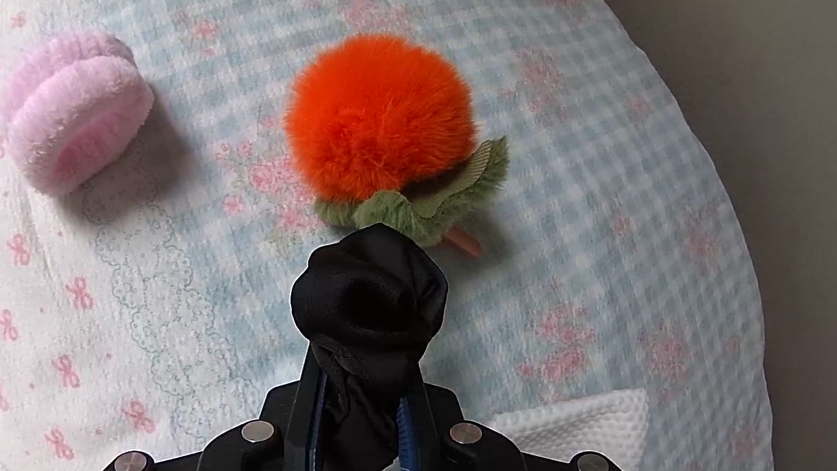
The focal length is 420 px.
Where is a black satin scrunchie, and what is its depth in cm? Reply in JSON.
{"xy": [367, 302], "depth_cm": 9.4}
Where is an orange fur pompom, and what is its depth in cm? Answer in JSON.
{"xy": [379, 115], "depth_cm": 13.6}
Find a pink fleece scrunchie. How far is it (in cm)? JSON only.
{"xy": [73, 105], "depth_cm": 12.4}
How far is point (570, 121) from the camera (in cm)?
23.0
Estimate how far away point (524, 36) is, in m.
0.237
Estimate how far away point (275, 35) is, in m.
0.200
